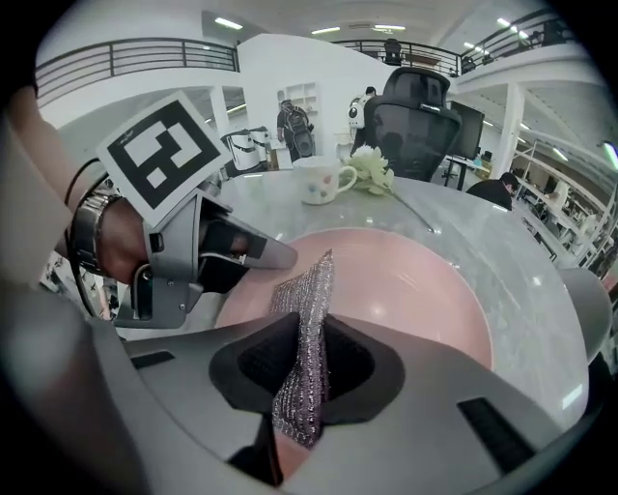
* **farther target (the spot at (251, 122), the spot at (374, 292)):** spot at (251, 122)
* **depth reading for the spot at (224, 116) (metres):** 2.593
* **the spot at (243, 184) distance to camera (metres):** 0.512
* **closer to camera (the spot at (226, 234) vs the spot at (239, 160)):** spot at (226, 234)
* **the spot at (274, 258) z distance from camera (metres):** 0.140
